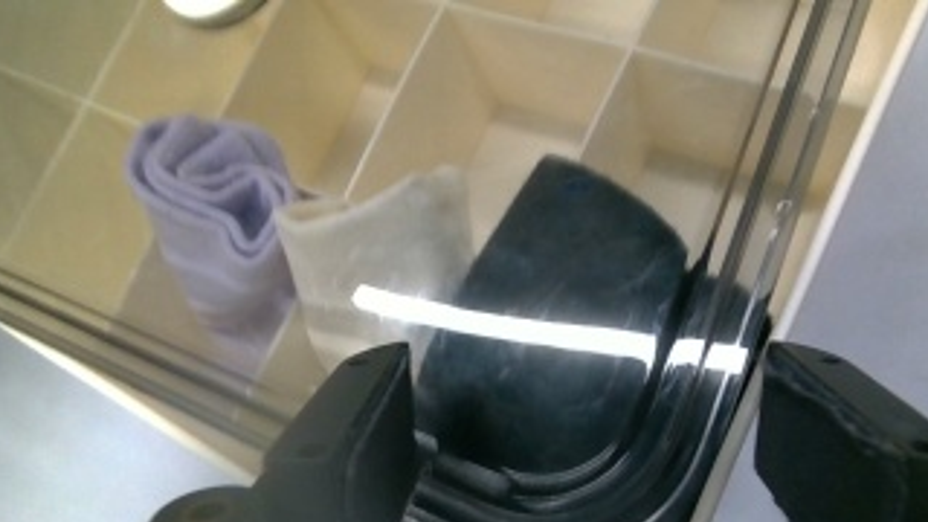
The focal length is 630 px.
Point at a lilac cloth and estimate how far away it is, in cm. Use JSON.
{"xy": [207, 166], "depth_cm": 15.6}
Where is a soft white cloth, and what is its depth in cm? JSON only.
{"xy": [390, 245], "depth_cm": 13.4}
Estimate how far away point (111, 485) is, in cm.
23.2
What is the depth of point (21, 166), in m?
0.23
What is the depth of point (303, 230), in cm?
13.6
